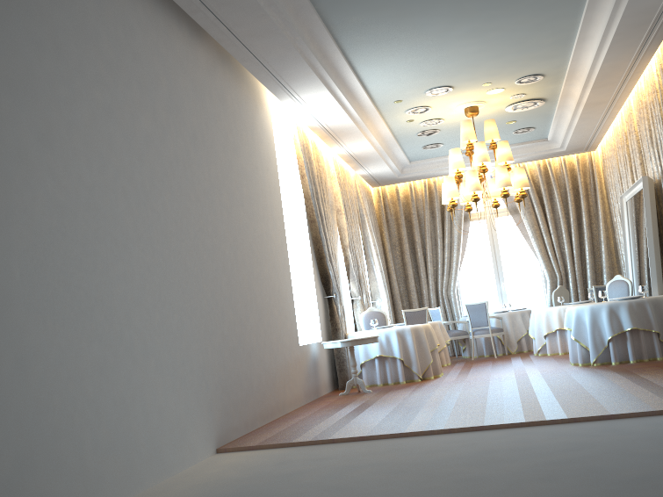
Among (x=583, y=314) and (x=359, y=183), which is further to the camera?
(x=359, y=183)

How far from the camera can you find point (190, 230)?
7.16m

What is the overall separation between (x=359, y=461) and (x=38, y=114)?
331cm

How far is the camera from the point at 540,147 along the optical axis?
16.8 meters

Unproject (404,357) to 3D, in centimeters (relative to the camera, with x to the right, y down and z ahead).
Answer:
(110, 165, 1192)

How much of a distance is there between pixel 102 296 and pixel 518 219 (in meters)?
13.7

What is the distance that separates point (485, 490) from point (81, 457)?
2.44 m

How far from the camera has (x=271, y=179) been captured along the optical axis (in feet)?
33.8

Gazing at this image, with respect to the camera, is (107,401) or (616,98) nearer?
(107,401)

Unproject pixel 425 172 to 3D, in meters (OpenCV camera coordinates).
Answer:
(2.08, -1.69, 17.37)

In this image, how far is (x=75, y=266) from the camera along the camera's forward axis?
5065 millimetres

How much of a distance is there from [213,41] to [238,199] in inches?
71.2

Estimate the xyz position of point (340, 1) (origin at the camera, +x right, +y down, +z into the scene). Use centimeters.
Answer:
(9, -260, 815)

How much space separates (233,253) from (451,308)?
1012 cm

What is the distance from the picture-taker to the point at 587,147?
55.3 ft

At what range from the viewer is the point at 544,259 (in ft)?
56.5

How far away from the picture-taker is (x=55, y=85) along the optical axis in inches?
202

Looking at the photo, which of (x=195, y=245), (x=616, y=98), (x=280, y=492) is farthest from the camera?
(x=616, y=98)

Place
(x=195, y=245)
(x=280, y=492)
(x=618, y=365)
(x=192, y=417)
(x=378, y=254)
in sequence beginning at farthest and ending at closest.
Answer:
(x=378, y=254) > (x=618, y=365) > (x=195, y=245) > (x=192, y=417) > (x=280, y=492)

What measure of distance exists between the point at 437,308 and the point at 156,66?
10.4 meters

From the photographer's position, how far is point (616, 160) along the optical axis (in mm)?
15407

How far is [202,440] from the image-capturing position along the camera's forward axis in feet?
22.1

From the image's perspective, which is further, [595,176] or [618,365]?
[595,176]
